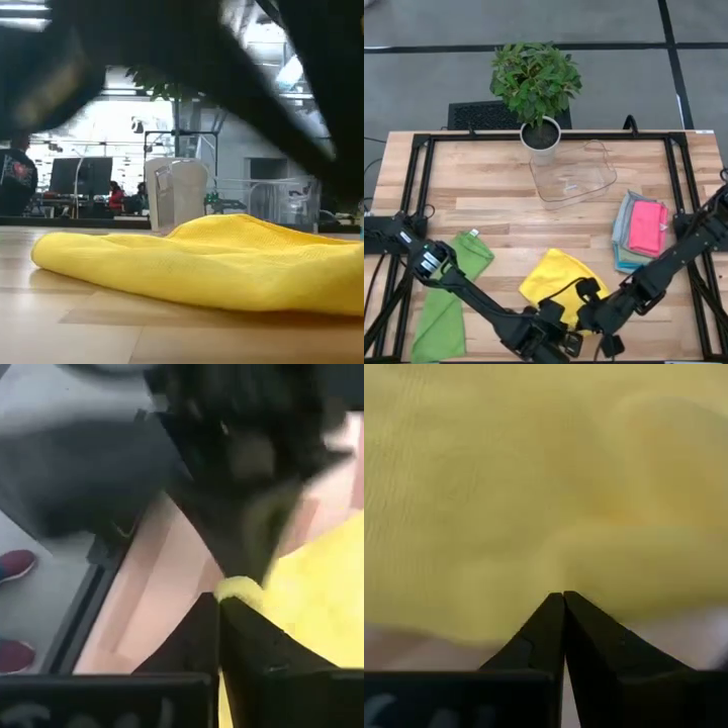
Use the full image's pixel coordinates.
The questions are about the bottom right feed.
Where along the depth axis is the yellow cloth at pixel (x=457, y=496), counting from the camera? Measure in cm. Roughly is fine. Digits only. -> 12
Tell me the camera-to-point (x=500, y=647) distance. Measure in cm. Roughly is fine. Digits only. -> 12
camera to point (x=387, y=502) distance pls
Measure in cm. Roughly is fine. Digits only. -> 11
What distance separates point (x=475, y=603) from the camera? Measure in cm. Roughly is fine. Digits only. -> 12
